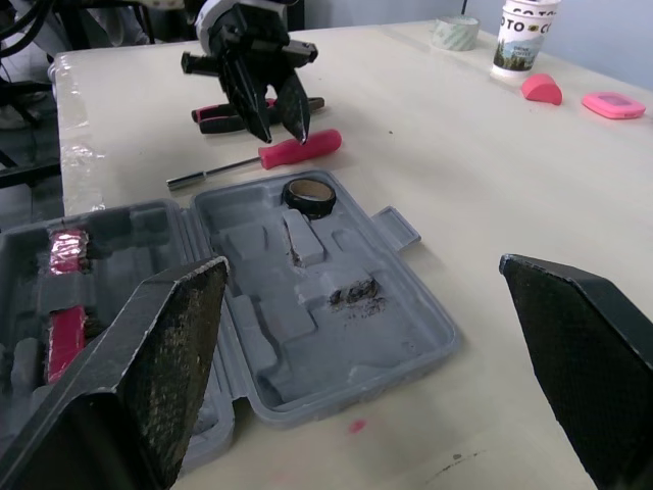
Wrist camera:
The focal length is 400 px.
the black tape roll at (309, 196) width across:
44 mm
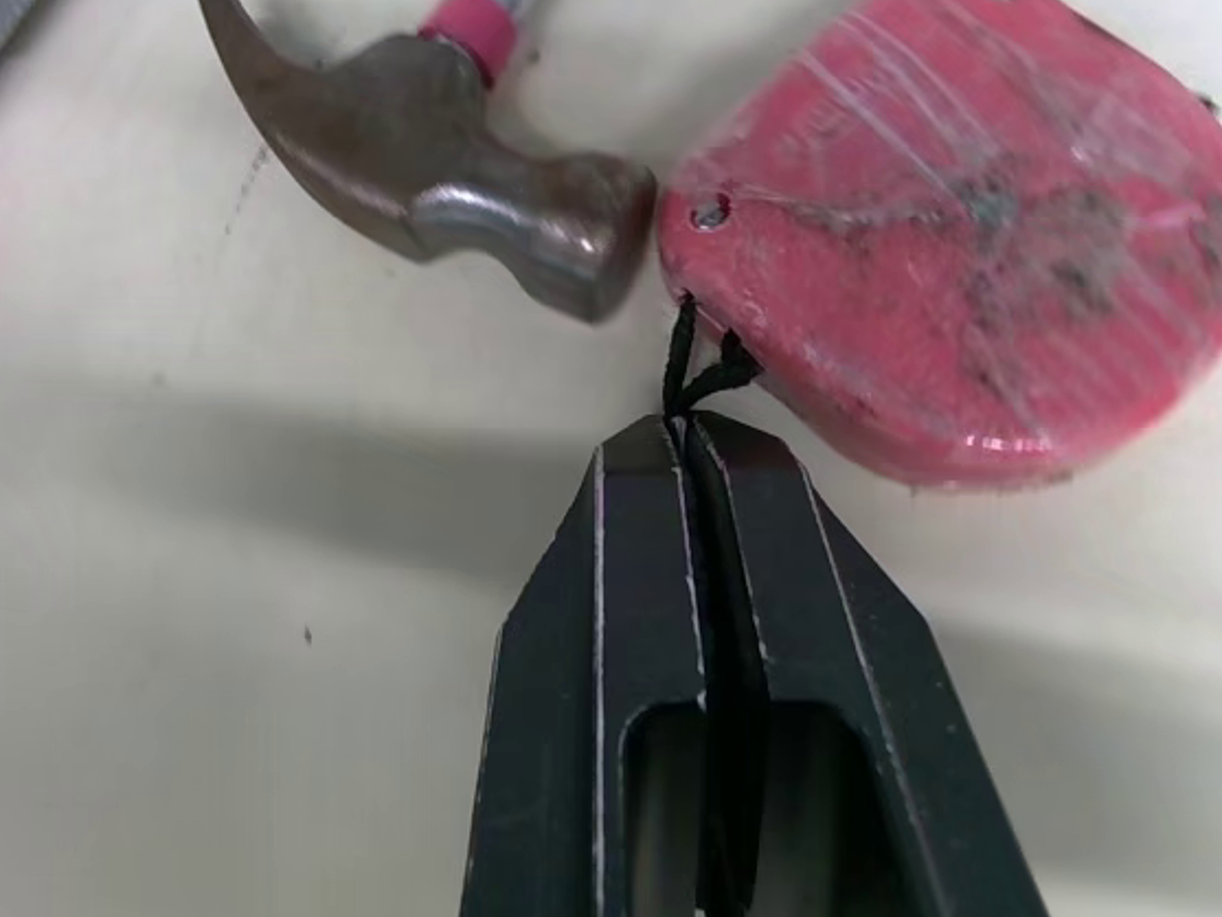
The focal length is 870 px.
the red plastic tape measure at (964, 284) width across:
52 mm
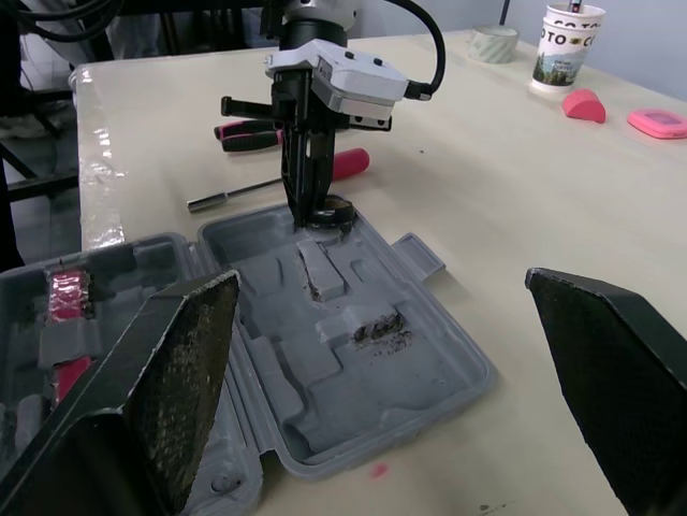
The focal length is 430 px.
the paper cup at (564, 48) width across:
57 mm
